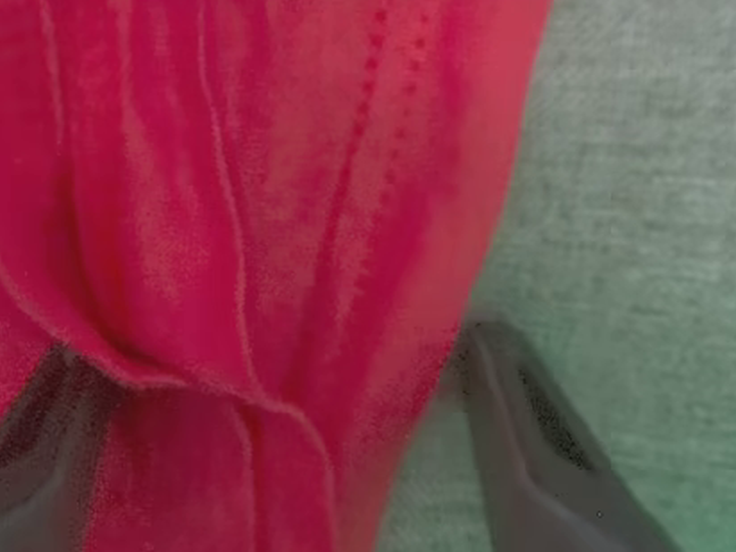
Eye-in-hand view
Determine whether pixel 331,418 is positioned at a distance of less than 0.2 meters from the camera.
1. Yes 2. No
1. Yes
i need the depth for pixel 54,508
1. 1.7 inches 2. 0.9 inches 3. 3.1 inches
3. 3.1 inches
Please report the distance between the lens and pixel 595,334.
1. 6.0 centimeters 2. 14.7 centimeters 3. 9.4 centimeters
3. 9.4 centimeters
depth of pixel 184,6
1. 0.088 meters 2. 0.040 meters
1. 0.088 meters
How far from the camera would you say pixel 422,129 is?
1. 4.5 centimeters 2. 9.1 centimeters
2. 9.1 centimeters
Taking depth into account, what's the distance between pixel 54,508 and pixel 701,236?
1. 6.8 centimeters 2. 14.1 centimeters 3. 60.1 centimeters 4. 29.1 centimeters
1. 6.8 centimeters
